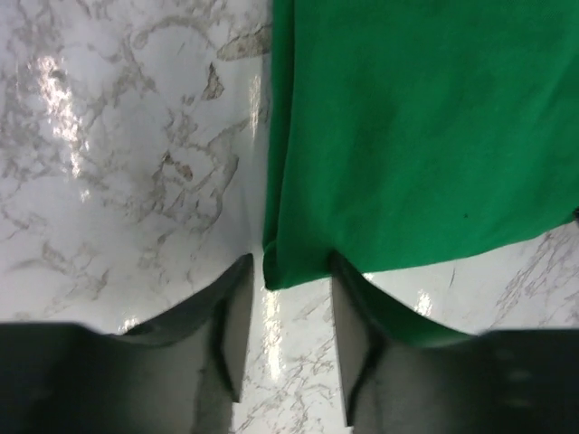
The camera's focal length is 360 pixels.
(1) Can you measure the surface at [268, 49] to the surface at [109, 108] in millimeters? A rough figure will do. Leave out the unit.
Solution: 54
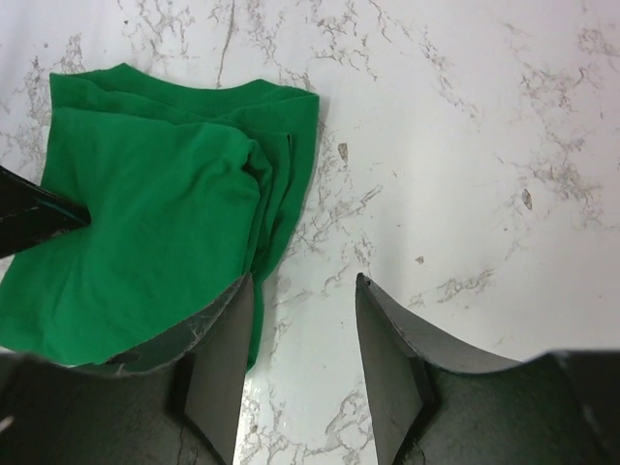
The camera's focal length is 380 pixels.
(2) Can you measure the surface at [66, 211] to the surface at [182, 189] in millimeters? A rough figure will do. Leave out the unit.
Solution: 96
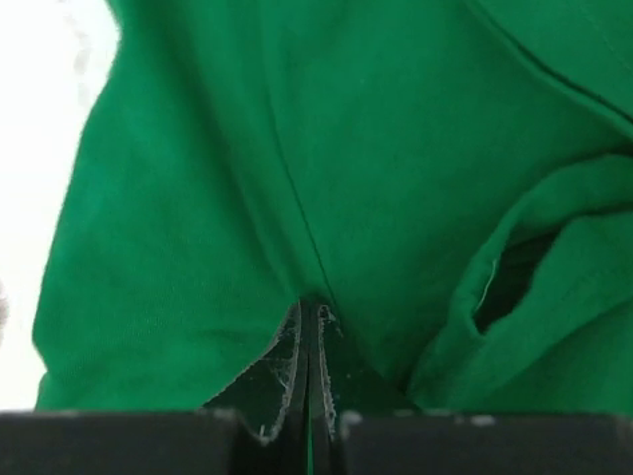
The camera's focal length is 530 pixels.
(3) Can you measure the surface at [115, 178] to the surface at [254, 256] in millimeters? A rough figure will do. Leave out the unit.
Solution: 47
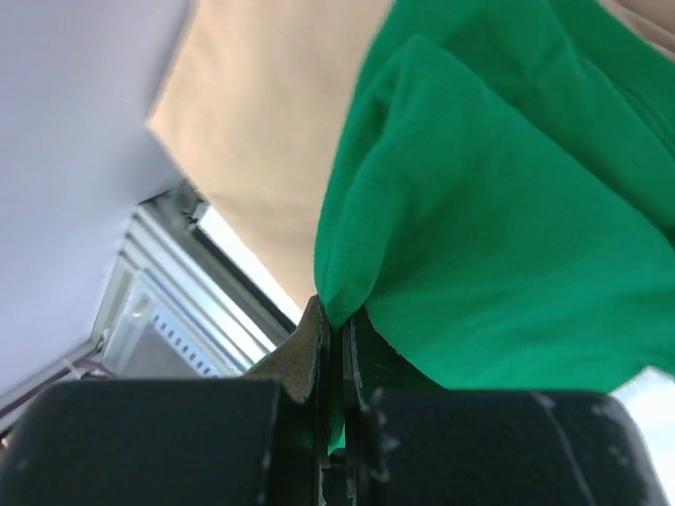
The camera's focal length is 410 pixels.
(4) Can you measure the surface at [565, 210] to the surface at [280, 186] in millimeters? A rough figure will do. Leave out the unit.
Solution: 161
